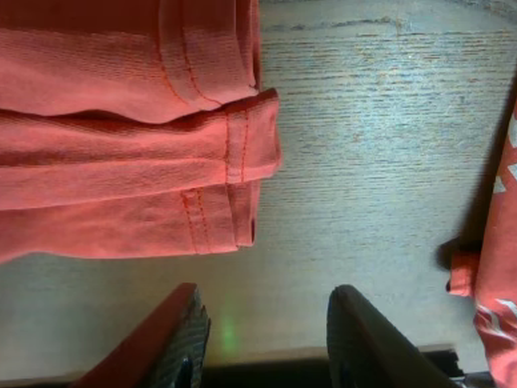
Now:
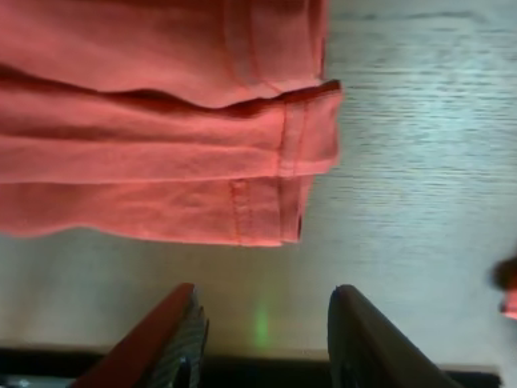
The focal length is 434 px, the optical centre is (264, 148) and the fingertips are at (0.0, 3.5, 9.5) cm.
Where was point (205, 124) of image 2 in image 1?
[152, 140]
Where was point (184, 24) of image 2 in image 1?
[122, 46]
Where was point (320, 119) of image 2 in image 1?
[261, 126]
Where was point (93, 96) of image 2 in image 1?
[37, 121]
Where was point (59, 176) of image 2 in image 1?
[7, 203]
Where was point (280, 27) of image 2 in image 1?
[213, 43]
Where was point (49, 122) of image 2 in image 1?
out of view
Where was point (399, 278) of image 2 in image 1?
[351, 269]
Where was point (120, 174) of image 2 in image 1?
[71, 195]
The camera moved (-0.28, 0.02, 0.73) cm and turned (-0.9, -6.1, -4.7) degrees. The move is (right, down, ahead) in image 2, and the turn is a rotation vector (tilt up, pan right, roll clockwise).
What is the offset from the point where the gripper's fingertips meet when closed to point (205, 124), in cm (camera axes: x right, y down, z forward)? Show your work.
Match in image 1: (152, 140)
Lens distortion: small
Corrected for the turn = (152, 140) rotated by (0.9, 6.1, 4.7) degrees = (201, 126)
Shift in x = 201 − 205 = -4 px, too small to triangulate
Depth by eye ≈ 14.4 cm
Right of the camera = (x − centre x) × depth / focal length = (205 − 264) × 14.4 / 434 = -2.0 cm
Down from the camera = (y − centre y) × depth / focal length = (124 − 148) × 14.4 / 434 = -0.8 cm
Offset = (right, down, depth) − fingertips = (-2.0, -0.8, 14.4) − (0.0, 3.5, 9.5) = (-2.0, -4.3, 4.9) cm
Would the fingertips close on that exact spot? no
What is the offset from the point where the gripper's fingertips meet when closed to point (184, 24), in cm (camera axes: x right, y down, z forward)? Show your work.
Match in image 1: (122, 46)
Lens distortion: small
Corrected for the turn = (122, 46) rotated by (0.9, 6.1, 4.7) degrees = (180, 32)
Shift in y = 32 − 24 = 8 px, too small to triangulate
Depth by eye ≈ 11.1 cm
Right of the camera = (x − centre x) × depth / focal length = (184 − 264) × 11.1 / 434 = -2.0 cm
Down from the camera = (y − centre y) × depth / focal length = (24 − 148) × 11.1 / 434 = -3.2 cm
Offset = (right, down, depth) − fingertips = (-2.0, -3.2, 11.1) − (0.0, 3.5, 9.5) = (-2.0, -6.7, 1.6) cm
Would the fingertips close on that exact spot? no
